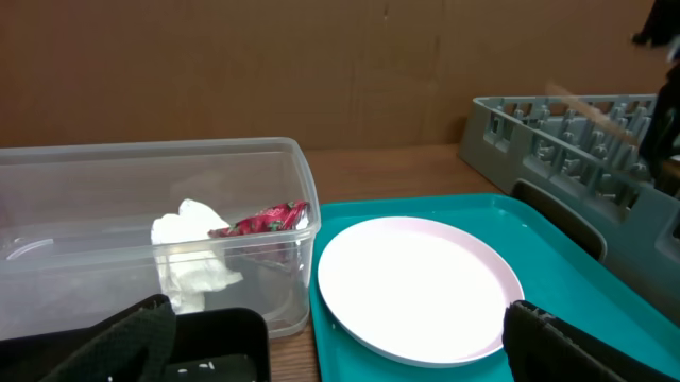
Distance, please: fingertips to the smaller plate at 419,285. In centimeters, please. 25.4
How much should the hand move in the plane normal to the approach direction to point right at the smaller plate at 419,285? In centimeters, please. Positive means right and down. (7.5, 15.4)
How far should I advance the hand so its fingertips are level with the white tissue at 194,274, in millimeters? 118
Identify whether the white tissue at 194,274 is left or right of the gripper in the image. left
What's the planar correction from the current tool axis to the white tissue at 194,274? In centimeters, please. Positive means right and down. (-10.1, 8.4)
